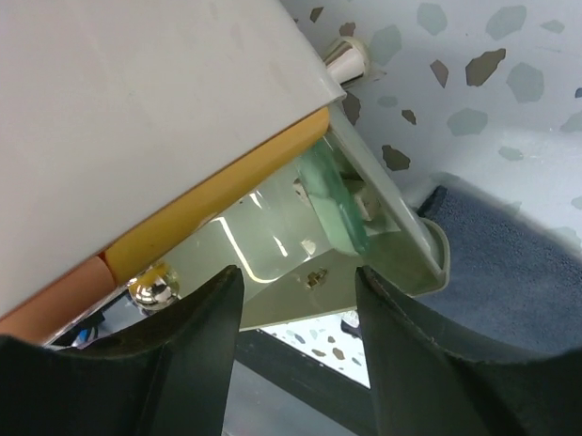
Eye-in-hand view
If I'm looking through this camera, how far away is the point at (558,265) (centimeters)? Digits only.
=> 18.9
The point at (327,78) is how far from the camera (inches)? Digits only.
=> 4.9
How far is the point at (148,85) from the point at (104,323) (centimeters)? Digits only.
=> 58.2
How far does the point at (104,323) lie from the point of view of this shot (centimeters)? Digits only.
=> 57.1
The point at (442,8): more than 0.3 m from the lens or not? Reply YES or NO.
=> NO
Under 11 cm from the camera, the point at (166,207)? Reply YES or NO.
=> YES
